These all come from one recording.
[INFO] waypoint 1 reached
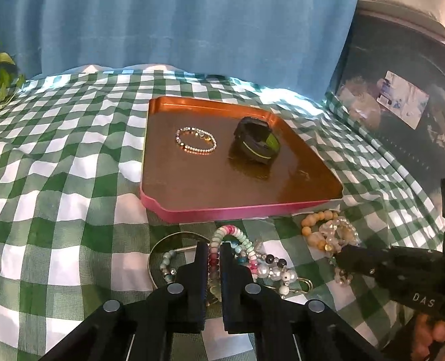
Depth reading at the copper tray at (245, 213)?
Around 0.191m.
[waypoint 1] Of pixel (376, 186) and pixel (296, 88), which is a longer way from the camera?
The farther one is pixel (296, 88).
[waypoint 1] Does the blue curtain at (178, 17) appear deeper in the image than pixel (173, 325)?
Yes
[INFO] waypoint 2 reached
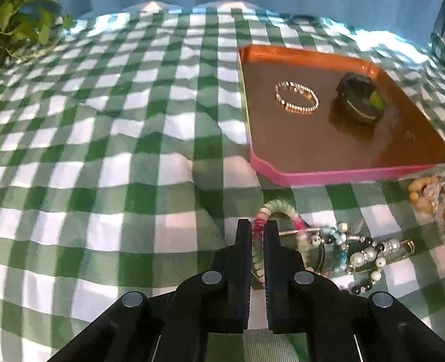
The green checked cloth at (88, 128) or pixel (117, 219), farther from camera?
Probably the green checked cloth at (88, 128).
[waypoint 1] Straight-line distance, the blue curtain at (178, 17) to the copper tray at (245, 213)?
approx 0.522m
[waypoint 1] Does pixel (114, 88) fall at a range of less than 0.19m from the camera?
No
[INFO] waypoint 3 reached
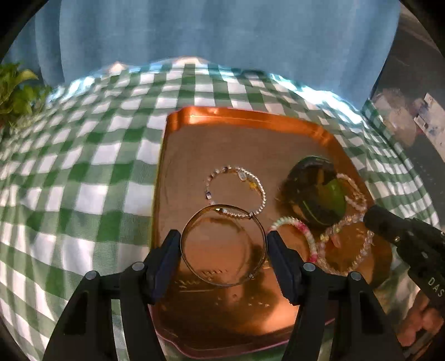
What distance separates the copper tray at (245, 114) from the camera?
0.219m.
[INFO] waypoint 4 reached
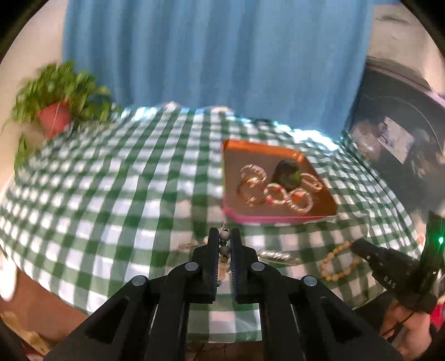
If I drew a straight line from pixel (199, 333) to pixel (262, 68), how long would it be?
Best guess: 0.668m.
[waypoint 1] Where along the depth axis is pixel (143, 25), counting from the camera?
0.393m or so.
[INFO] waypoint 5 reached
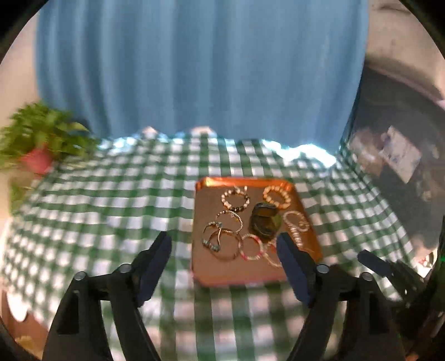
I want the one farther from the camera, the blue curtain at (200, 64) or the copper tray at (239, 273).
The blue curtain is the more distant one.
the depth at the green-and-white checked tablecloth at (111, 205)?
About 0.352m from the camera.
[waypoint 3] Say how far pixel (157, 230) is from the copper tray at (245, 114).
~0.184m
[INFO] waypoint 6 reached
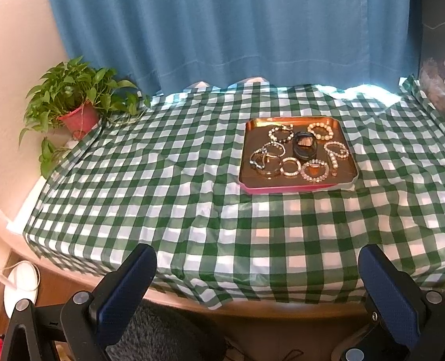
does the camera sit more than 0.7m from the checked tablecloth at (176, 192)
No
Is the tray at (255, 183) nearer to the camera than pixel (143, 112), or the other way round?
That would be the tray at (255, 183).
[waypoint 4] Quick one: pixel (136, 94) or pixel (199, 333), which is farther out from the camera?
Pixel (136, 94) is farther.
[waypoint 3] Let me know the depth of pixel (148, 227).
Roughly 0.125m.
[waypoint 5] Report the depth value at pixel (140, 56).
Roughly 0.368m.
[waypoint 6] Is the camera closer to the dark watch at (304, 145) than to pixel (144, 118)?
Yes
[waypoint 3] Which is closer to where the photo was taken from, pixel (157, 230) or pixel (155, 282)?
That would be pixel (155, 282).
